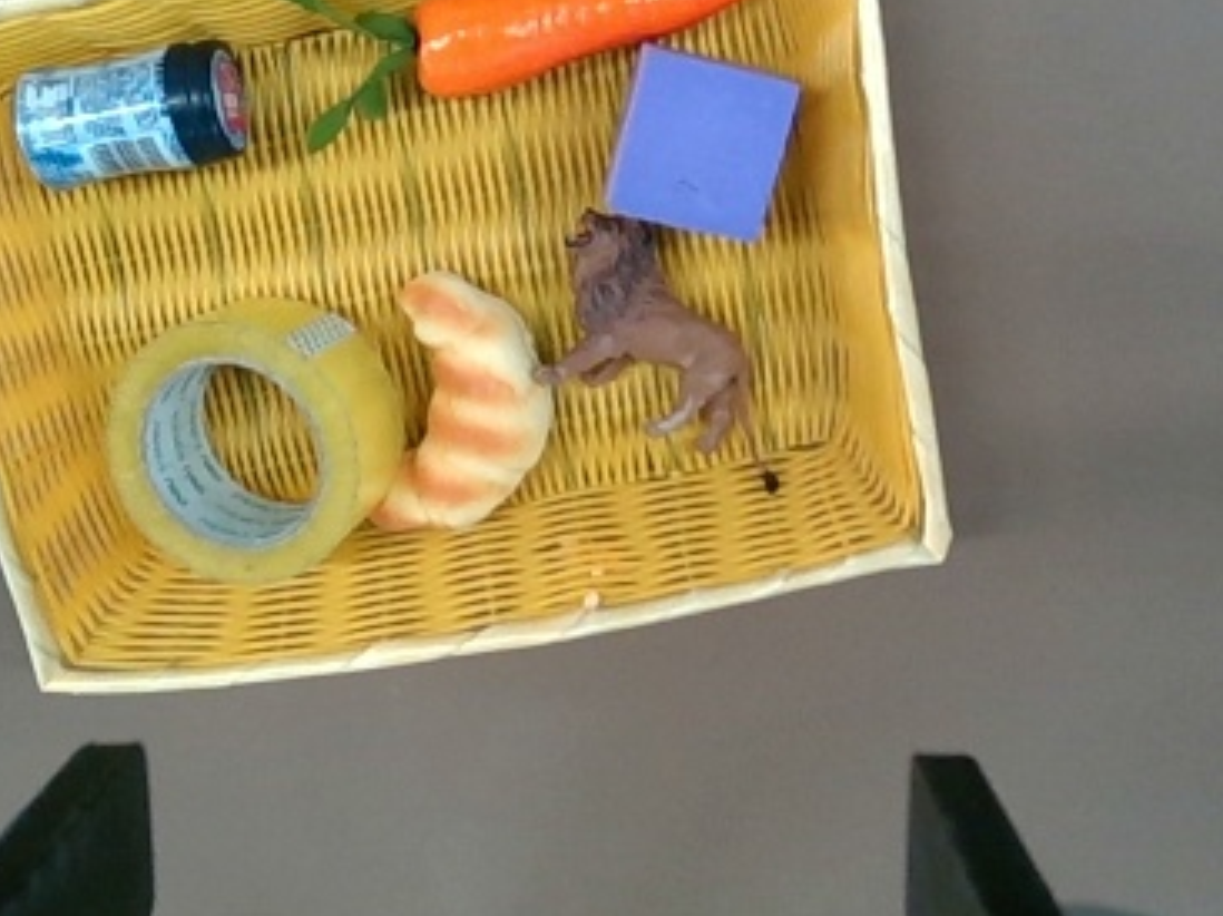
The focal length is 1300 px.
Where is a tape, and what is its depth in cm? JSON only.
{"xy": [252, 539], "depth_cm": 53.5}
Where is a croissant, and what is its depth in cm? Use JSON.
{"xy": [489, 422], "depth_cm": 53.7}
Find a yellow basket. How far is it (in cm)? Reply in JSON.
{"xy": [41, 289], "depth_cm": 55.6}
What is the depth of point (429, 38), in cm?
49.8
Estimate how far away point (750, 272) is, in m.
0.555
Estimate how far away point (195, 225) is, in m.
0.555
